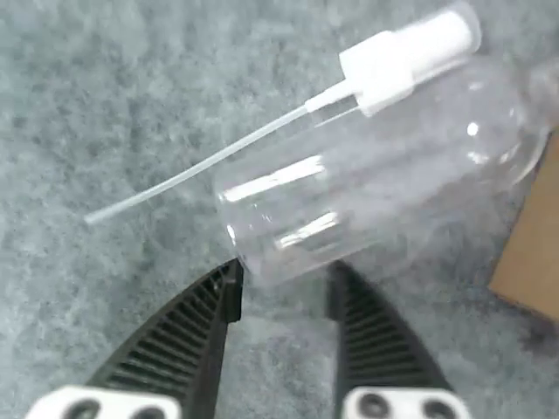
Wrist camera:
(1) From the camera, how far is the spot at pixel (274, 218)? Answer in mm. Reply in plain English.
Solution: The range from the camera to the spot at pixel (274, 218) is 138 millimeters.
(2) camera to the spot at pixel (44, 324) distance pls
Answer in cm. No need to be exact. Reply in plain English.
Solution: From where the picture was taken, the spot at pixel (44, 324) is about 17 centimeters away.
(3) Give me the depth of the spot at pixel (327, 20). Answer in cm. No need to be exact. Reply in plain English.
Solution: In this image, the depth of the spot at pixel (327, 20) is roughly 16 centimeters.
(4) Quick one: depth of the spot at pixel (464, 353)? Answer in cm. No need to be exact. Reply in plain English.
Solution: The estimated depth of the spot at pixel (464, 353) from the camera is 15 centimeters.
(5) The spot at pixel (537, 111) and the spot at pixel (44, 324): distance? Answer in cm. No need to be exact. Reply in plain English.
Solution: The estimated distance from the spot at pixel (44, 324) to the spot at pixel (537, 111) is 22 centimeters.
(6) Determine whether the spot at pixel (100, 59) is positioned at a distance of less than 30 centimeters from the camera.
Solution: Yes
